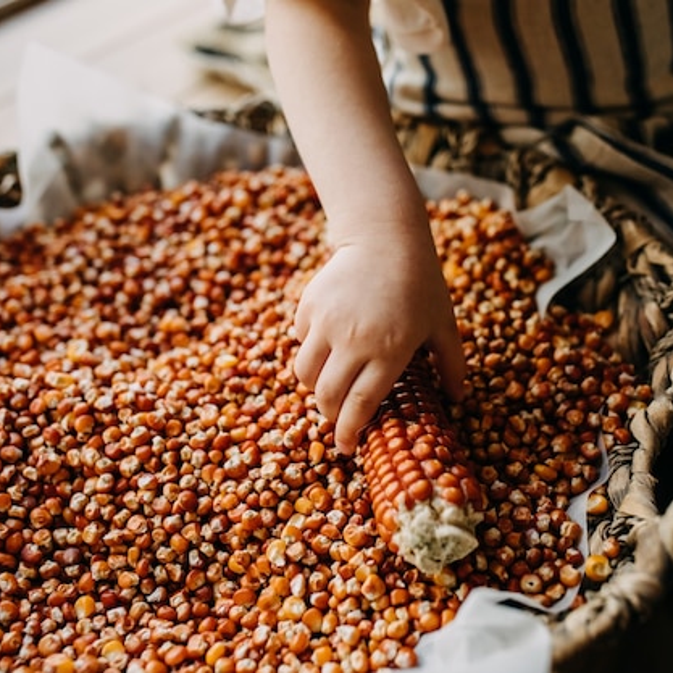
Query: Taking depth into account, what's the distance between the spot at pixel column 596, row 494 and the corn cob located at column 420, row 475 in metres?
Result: 0.086 m
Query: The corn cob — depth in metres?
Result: 0.551 m
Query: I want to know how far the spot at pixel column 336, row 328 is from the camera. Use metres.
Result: 0.577 m
